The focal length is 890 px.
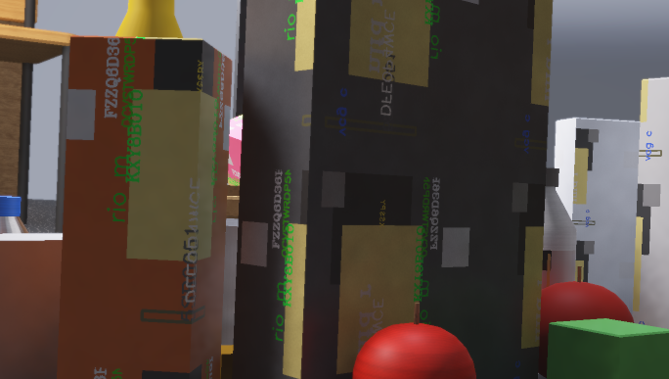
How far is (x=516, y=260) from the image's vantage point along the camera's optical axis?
0.536 metres

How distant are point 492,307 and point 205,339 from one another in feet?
0.553

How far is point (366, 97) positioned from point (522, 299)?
0.174 m

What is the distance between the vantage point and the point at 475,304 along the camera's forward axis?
0.512 meters

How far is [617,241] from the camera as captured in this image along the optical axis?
0.750 meters

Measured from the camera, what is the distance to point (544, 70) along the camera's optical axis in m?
0.549

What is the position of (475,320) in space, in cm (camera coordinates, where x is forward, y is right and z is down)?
(51.2, 8.1, 7.5)

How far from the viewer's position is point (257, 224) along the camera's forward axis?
458 mm

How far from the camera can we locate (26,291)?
0.497 meters

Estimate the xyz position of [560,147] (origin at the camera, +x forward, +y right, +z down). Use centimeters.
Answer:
(76.8, 19.5, -3.6)

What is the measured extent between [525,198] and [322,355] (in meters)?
0.177

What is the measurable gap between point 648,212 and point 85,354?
406 mm

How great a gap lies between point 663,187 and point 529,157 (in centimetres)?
14.7

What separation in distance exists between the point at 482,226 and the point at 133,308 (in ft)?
0.662

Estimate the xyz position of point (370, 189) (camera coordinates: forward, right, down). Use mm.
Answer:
(455, 18, 0)

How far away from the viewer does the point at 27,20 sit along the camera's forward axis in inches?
93.97

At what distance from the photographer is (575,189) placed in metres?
0.742

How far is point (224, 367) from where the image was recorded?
52.1 cm
